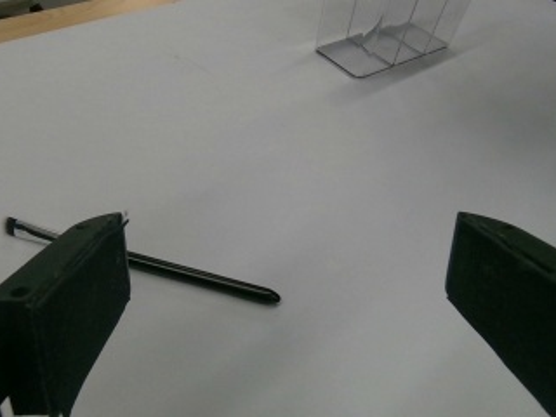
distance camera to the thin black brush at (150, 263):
7.3 inches
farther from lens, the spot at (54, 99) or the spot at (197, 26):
the spot at (197, 26)
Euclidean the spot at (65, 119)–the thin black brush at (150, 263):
5.6 inches
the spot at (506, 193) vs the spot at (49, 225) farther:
the spot at (506, 193)
